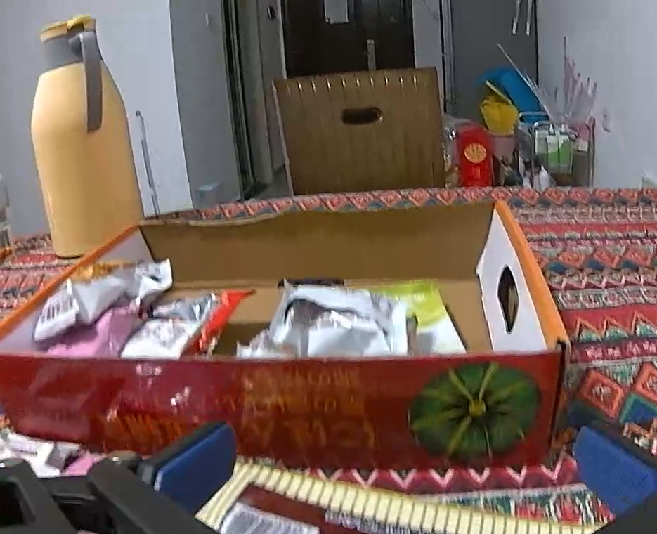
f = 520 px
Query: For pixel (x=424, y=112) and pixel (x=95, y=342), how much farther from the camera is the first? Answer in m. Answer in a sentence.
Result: The gap is 0.91 m.
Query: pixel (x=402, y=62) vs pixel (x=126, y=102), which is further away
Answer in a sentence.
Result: It would be pixel (x=402, y=62).
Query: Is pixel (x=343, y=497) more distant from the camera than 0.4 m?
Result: no
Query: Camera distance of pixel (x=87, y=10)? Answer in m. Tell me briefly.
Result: Looks like 2.53 m.
